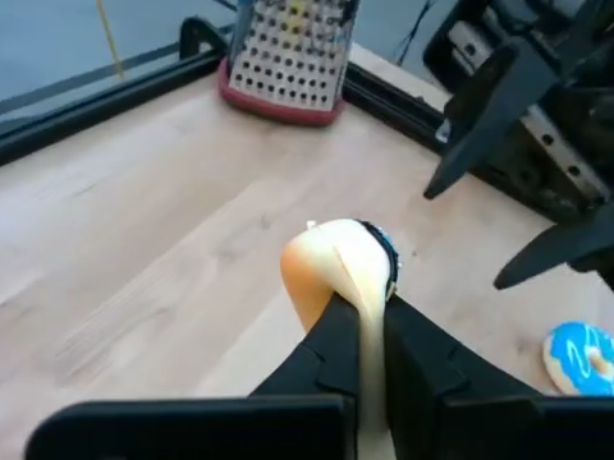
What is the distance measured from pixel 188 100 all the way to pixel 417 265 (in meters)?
0.32

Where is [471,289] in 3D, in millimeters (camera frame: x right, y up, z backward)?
(163, -59, -402)

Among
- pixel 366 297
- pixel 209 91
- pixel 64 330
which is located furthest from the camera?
pixel 209 91

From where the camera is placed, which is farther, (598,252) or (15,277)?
(15,277)

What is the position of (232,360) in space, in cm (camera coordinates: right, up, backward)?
(-5.4, -9.5, -30.0)

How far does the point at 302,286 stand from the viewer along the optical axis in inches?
4.28

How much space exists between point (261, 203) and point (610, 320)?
387 millimetres

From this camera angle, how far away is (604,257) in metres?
0.19

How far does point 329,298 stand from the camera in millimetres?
102

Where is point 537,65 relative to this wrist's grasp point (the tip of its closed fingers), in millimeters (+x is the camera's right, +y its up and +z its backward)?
(85, 91, -65)

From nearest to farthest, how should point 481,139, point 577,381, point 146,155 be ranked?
1. point 481,139
2. point 577,381
3. point 146,155

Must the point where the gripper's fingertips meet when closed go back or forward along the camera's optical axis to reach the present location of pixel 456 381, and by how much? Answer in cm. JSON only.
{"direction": "back", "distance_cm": 4.9}

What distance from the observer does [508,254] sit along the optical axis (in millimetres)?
452

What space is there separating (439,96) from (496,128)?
50.8cm

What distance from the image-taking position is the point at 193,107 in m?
0.48

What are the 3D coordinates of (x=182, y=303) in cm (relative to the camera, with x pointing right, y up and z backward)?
(-9.5, -5.6, -32.1)

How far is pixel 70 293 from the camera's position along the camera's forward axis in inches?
12.04

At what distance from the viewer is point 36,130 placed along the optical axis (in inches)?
14.90

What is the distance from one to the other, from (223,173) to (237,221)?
0.218 ft

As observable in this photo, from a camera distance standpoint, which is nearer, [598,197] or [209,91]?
[598,197]

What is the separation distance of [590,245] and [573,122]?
0.06 meters

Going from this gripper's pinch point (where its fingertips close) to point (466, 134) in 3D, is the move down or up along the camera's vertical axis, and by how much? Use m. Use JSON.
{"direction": "up", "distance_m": 0.062}

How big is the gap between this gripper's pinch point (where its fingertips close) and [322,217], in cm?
31.2

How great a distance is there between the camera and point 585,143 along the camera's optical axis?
189 millimetres

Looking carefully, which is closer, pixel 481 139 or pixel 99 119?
pixel 481 139

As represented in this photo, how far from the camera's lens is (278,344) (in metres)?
0.32

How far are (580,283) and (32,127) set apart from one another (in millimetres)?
577
